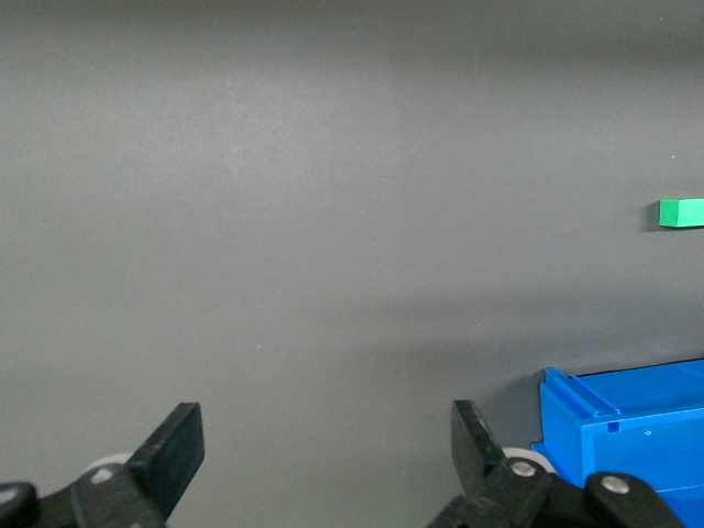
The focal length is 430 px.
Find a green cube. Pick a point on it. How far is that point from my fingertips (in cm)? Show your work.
Where the fingertips would meet: at (328, 429), depth: about 16.4 cm
Green cube: at (682, 213), depth: about 55.7 cm
Ahead = object depth - fingertip depth = 55.7 - 16.4 = 39.3 cm
Right of the fingertips: about 44.2 cm
Down from the fingertips: about -13.5 cm
Distance = sqrt(ahead^2 + right^2 + down^2) = sqrt(39.3^2 + 44.2^2 + (-13.5)^2) = 60.7 cm
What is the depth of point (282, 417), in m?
0.610
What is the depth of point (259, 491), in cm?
62.6
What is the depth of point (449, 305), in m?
0.591
